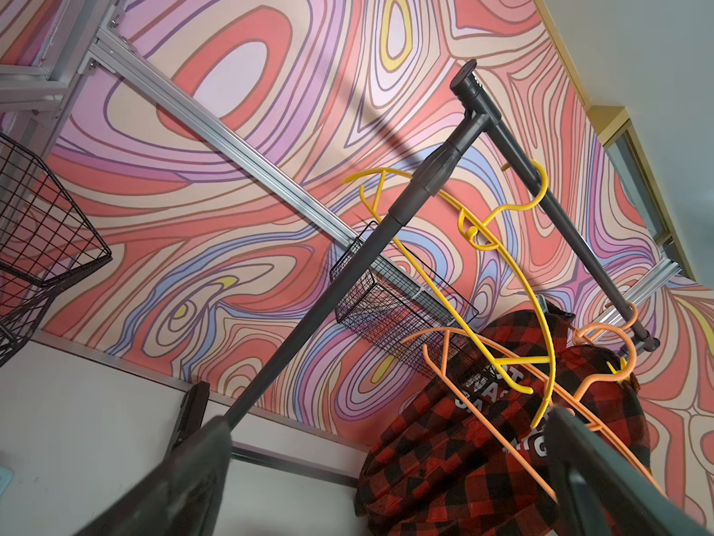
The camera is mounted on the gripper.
Work out how far the surface at (x=684, y=342) is from the camera's viewpoint. The surface at (x=684, y=342) appears at a camera distance of 68.6 cm.
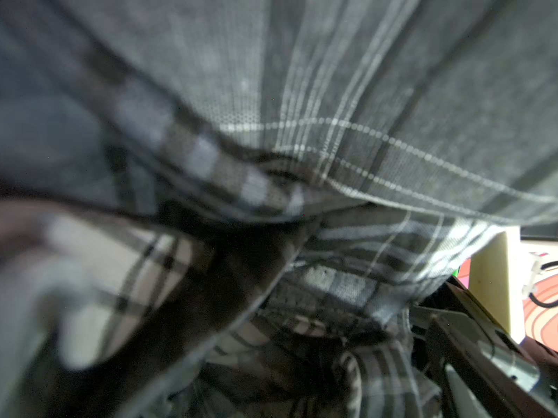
Work out how far the surface at (x=295, y=385) is from the camera's viewpoint. The surface at (x=295, y=385) appears at a camera distance of 8.2 cm.
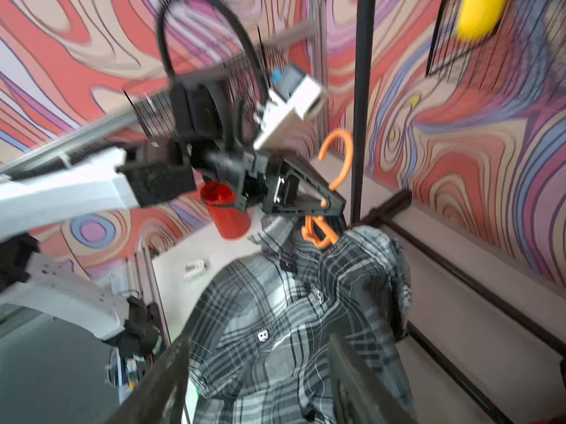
Work out how far the surface at (x=66, y=252) is from the camera's viewpoint. The surface at (x=66, y=252) appears at a camera distance of 62.2 cm.
